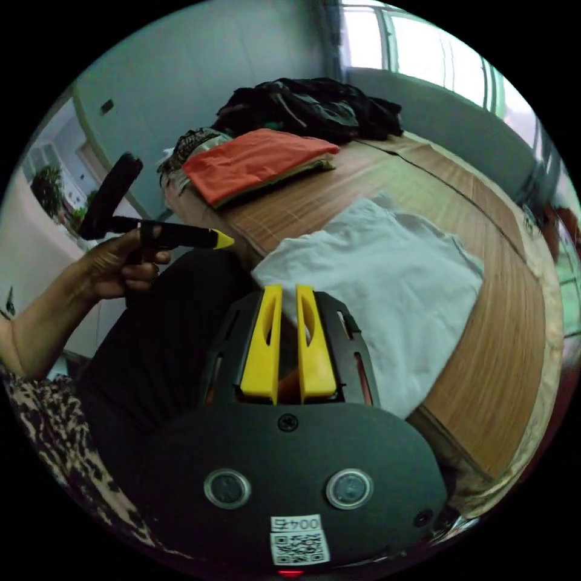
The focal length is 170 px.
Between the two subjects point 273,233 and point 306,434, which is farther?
point 273,233

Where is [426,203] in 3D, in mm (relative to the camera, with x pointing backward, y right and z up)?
(-349, 383, 263)

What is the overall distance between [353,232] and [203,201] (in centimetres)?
43.3

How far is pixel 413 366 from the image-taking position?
184 mm

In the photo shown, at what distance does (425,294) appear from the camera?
0.707ft

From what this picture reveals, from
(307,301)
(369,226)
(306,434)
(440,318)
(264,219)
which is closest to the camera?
(306,434)

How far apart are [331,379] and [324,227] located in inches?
10.39

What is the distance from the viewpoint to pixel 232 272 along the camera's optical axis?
31.1 cm

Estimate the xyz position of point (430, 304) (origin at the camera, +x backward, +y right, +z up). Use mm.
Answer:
(-209, 214, -14)

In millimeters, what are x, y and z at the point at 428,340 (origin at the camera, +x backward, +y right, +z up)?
(-198, 204, -68)

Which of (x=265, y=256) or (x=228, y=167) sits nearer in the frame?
(x=265, y=256)

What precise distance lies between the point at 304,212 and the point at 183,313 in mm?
307

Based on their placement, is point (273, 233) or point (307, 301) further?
point (273, 233)

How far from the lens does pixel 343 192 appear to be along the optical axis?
370 mm

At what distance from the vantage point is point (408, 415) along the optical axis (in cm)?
16.1

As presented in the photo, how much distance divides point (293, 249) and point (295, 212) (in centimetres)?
14.3

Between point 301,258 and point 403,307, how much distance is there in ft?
0.551

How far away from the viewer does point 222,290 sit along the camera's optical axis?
278 millimetres

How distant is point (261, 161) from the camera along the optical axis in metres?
0.363

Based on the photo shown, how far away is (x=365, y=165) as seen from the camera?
444mm

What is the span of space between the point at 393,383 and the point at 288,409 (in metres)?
0.198

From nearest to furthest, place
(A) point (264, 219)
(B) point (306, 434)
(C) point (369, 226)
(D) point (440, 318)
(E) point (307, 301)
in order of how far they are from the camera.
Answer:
(B) point (306, 434) < (E) point (307, 301) < (D) point (440, 318) < (C) point (369, 226) < (A) point (264, 219)

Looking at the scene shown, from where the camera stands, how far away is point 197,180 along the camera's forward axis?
36.7cm
